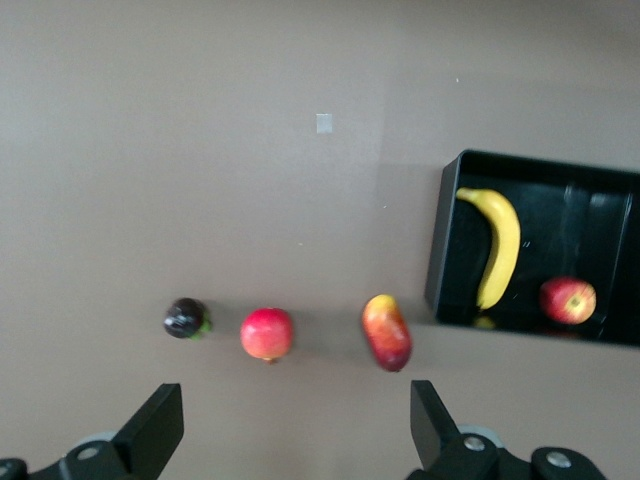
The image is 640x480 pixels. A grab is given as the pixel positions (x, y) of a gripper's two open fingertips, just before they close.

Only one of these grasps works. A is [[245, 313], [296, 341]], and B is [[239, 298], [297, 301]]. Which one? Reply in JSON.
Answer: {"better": "A", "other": "misses"}

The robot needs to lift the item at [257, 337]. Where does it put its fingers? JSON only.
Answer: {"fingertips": [[241, 320], [294, 344]]}

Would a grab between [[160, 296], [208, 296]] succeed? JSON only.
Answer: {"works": false, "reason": "slips"}

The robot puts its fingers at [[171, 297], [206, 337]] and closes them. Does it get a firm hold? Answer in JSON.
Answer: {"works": true}

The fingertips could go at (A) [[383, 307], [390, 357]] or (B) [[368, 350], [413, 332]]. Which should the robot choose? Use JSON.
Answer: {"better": "B", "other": "too_narrow"}

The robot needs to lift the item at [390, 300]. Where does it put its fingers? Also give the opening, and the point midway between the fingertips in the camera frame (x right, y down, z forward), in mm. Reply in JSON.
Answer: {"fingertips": [[363, 341], [411, 323]], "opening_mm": 81, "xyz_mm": [101, 139, 609]}

